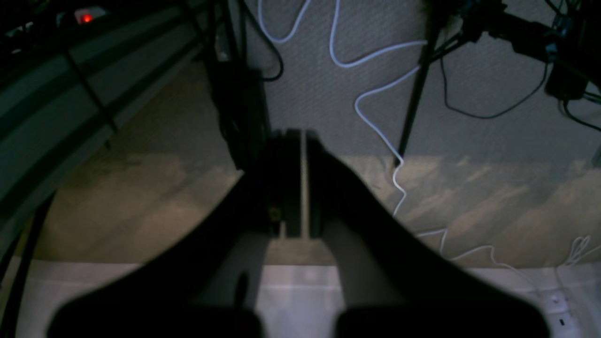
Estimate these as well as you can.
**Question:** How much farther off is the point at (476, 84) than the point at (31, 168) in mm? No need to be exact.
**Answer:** about 498 mm

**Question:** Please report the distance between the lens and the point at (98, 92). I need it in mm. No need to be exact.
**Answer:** about 201 mm

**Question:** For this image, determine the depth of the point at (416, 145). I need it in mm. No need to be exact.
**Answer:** about 758 mm

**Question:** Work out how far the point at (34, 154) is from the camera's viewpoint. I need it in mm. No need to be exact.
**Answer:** about 156 mm

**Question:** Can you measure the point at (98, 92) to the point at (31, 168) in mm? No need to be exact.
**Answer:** about 76 mm

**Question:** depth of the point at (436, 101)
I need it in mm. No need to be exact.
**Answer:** about 674 mm

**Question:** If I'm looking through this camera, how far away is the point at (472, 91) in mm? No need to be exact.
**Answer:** about 662 mm

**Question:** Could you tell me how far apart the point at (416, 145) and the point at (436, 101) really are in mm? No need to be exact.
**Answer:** about 138 mm

